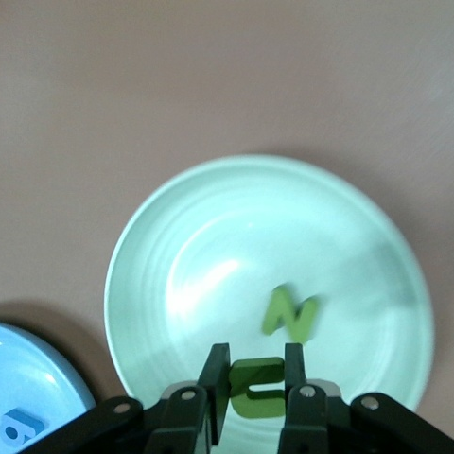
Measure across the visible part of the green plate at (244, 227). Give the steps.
Physical size ≈ 19.0 cm
Edge pixels: (107, 280), (424, 282)
Size in pixels = √((424 − 107)² + (282 − 280)²) = 317 px
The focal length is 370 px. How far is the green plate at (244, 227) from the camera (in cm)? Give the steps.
Distance from the camera = focal length × physical size ÷ size in pixels = 370 × 19.0 ÷ 317 = 22.2 cm
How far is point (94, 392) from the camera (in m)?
0.28
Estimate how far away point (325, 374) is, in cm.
23.2
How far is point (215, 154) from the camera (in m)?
0.24
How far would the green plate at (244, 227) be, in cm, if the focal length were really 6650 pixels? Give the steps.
Distance from the camera = focal length × physical size ÷ size in pixels = 6650 × 19.0 ÷ 317 = 398.6 cm
